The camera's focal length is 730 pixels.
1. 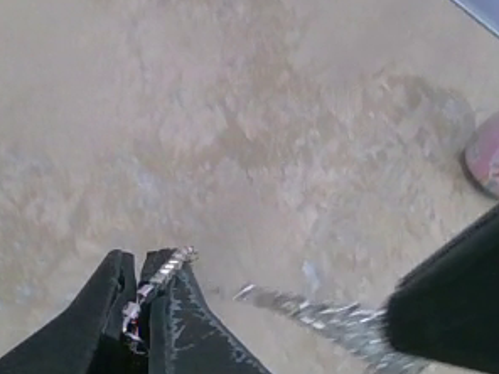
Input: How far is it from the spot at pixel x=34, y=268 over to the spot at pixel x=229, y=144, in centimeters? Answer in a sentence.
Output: As the crow flies, the spot at pixel x=34, y=268 to the spot at pixel x=229, y=144 is 12.6 cm.
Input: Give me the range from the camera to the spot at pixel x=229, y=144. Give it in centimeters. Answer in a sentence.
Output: Measured from the camera, the spot at pixel x=229, y=144 is 39.4 cm away.
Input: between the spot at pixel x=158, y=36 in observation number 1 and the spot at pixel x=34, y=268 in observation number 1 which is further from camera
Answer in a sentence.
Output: Of the spot at pixel x=158, y=36 in observation number 1 and the spot at pixel x=34, y=268 in observation number 1, the camera is farther from the spot at pixel x=158, y=36 in observation number 1.
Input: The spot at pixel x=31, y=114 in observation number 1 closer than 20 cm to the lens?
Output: No
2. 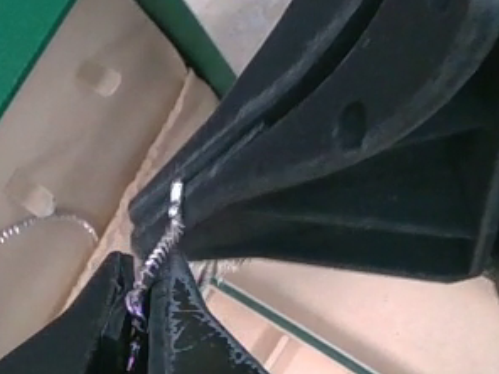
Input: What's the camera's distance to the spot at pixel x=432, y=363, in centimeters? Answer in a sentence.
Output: The z-distance from the camera to the spot at pixel x=432, y=363 is 33.8 cm.
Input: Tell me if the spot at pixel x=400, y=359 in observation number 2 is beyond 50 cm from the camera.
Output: No
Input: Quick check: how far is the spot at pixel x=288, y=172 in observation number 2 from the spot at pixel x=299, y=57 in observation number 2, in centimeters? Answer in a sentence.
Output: The vector from the spot at pixel x=288, y=172 in observation number 2 to the spot at pixel x=299, y=57 in observation number 2 has a length of 2.1 cm.
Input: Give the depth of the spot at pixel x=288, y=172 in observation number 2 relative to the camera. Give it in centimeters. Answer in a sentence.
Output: The distance from the camera to the spot at pixel x=288, y=172 in observation number 2 comes out to 13.4 cm.
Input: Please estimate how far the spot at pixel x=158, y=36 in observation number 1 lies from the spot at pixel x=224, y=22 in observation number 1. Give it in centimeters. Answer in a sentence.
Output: The straight-line distance between the spot at pixel x=158, y=36 in observation number 1 and the spot at pixel x=224, y=22 in observation number 1 is 4.5 cm.
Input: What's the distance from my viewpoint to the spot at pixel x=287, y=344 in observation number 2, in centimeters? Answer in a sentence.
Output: In camera coordinates, the spot at pixel x=287, y=344 in observation number 2 has a depth of 33.7 cm.
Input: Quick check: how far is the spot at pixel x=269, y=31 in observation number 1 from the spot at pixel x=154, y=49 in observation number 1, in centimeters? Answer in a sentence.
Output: Going straight from the spot at pixel x=269, y=31 in observation number 1 to the spot at pixel x=154, y=49 in observation number 1 covers 7.7 cm.
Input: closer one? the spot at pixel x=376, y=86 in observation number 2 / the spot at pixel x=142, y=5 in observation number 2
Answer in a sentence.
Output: Checking the spot at pixel x=376, y=86 in observation number 2 against the spot at pixel x=142, y=5 in observation number 2, the one with less depth is the spot at pixel x=376, y=86 in observation number 2.
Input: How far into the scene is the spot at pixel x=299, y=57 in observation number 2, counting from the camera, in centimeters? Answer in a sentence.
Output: Looking through the camera, the spot at pixel x=299, y=57 in observation number 2 is about 13.5 cm away.
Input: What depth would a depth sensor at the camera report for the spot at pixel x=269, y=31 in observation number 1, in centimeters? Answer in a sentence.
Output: Measured from the camera, the spot at pixel x=269, y=31 in observation number 1 is 44.0 cm away.
